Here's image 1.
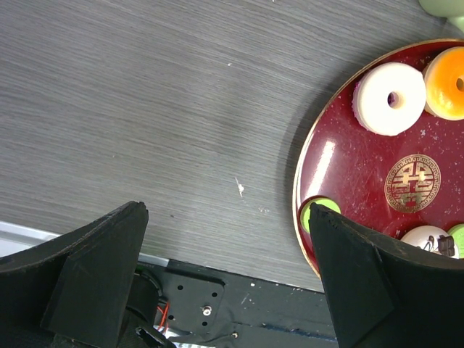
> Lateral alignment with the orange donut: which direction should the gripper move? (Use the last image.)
Right
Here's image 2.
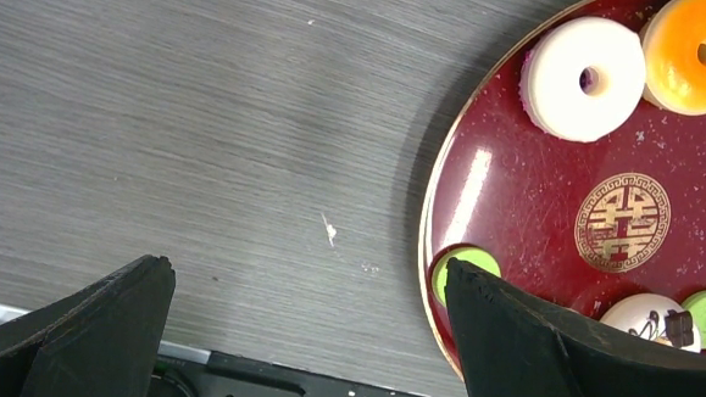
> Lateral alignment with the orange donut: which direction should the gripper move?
Right
